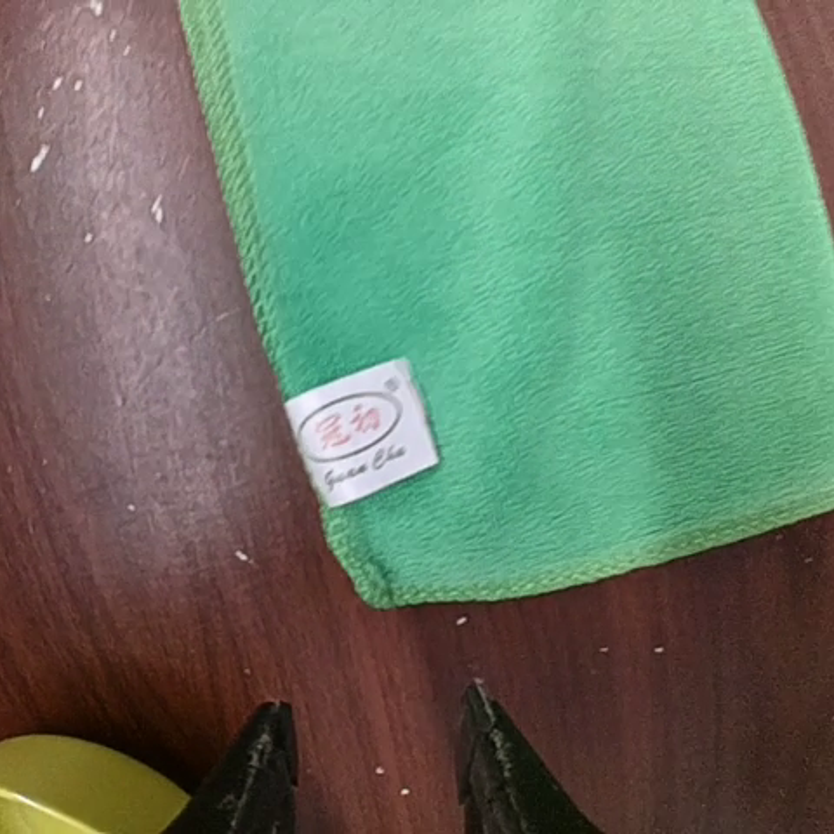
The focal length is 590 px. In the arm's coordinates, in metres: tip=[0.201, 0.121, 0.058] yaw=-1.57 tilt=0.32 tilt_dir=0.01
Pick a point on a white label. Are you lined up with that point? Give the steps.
White label: pixel (362, 431)
Spot straight below the gripper: (379, 612)
Error right in the picture ≈ -0.003 m
Error up in the picture ≈ 0.047 m
Picture right, in the arm's axes = (cos(yaw), sin(yaw)) = (cos(-1.57), sin(-1.57)) = (0.001, -1.000)
Picture up, in the arm's axes = (-sin(yaw), cos(yaw)) = (1.000, 0.001)
Move = error right · picture right + error up · picture up = -0.003 · (0.001, -1.000) + 0.047 · (1.000, 0.001) = (0.047, 0.003) m
New position = tip + move = (0.201, 0.121) + (0.047, 0.003) = (0.248, 0.124) m
Distance to move = √(0.047² + 0.003²) = 0.047 m
Lined up (within 0.02 m)? 0.047 ≥ 0.02, so no
